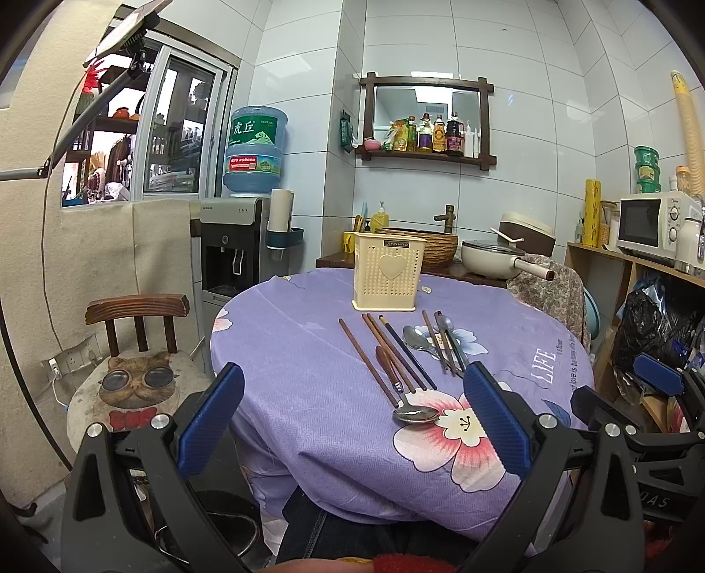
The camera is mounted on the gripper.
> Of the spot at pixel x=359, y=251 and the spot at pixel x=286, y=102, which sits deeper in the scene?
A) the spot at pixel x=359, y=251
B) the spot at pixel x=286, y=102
B
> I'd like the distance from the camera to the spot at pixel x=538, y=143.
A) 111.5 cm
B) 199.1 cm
A
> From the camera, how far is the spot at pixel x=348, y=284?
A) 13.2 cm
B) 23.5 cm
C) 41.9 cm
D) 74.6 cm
D
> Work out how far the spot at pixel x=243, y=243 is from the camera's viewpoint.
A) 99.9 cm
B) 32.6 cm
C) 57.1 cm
A
